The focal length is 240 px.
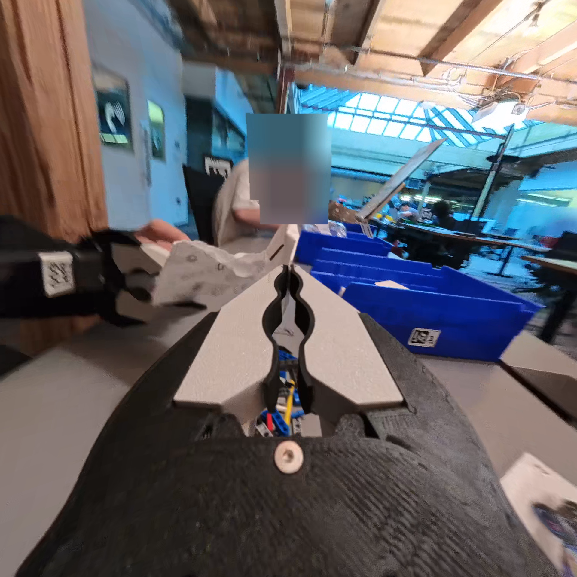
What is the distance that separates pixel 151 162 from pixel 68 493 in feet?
15.168

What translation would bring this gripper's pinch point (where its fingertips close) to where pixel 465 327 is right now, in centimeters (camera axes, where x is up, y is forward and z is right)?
(-7.0, 19.1, 25.2)

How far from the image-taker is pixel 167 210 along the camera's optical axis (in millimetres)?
4433

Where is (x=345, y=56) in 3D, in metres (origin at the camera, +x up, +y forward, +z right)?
(3.969, 4.134, 0.967)

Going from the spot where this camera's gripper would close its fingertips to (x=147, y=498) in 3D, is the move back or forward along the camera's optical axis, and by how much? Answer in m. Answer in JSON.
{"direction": "back", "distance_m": 0.109}

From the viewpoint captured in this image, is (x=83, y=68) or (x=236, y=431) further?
(x=83, y=68)

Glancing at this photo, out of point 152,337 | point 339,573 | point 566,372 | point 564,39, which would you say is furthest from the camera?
point 564,39

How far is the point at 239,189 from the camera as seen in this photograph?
1093 millimetres

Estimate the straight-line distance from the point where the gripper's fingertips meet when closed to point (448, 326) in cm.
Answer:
30.5

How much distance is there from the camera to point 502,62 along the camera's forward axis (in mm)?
3889

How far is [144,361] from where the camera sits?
26.8 cm

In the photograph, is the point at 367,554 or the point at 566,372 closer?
the point at 367,554

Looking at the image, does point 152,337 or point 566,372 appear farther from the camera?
point 566,372

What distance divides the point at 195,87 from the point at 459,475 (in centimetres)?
599.5

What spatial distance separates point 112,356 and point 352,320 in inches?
11.34

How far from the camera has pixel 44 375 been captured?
23.1 centimetres

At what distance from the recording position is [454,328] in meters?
0.345

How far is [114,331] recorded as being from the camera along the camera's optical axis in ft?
1.013

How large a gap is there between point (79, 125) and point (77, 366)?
26.17 inches

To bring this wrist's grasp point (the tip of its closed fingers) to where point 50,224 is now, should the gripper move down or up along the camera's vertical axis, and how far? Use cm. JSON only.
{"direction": "up", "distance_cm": 13.9}

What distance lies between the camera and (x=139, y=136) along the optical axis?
3.456 meters

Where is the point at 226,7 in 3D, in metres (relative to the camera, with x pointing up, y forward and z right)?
(4.190, 3.612, -0.930)

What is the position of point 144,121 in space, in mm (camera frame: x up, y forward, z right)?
(2414, 3500, -2088)

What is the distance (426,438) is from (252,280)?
131mm

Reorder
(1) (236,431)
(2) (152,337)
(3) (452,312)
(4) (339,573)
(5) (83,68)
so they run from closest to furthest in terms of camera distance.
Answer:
(4) (339,573)
(1) (236,431)
(2) (152,337)
(3) (452,312)
(5) (83,68)

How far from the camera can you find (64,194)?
0.590m

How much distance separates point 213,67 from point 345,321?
595.3 centimetres
